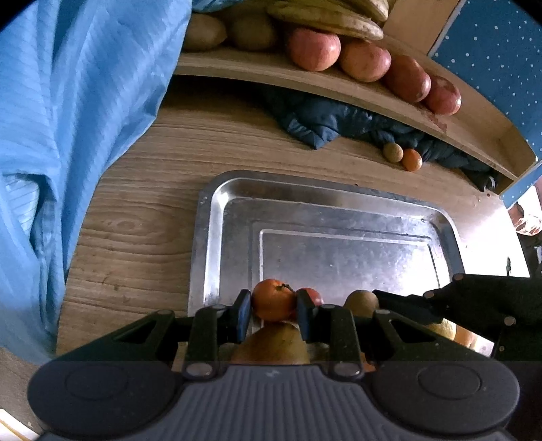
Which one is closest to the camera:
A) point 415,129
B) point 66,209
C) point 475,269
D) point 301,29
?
point 66,209

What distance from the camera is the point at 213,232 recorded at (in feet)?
0.638

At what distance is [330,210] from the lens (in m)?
0.241

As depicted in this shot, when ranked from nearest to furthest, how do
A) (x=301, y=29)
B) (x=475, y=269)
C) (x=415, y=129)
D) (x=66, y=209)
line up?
(x=66, y=209), (x=301, y=29), (x=475, y=269), (x=415, y=129)

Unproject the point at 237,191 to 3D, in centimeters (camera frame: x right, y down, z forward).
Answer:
(-3.2, -3.9, 22.0)

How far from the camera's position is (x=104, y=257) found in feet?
0.561

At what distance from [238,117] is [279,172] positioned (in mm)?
94

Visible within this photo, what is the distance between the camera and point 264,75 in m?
0.228

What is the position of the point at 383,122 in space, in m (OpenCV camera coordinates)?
(0.141, -0.146, 0.280)

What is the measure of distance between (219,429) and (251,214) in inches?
7.48

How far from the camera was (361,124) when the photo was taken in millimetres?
280

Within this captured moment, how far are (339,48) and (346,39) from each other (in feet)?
0.118

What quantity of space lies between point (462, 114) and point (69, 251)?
59.6 cm

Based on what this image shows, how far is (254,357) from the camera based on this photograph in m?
0.129

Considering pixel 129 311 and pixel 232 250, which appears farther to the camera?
pixel 232 250

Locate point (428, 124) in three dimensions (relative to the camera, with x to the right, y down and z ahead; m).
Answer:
(0.213, -0.153, 0.274)

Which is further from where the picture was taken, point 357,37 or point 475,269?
point 475,269

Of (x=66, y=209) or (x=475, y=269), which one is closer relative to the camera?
(x=66, y=209)

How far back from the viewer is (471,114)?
0.329m

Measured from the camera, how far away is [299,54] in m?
0.222

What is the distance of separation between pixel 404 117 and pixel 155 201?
11.94 inches

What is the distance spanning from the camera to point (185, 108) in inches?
10.52

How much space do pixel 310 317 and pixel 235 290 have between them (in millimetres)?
88
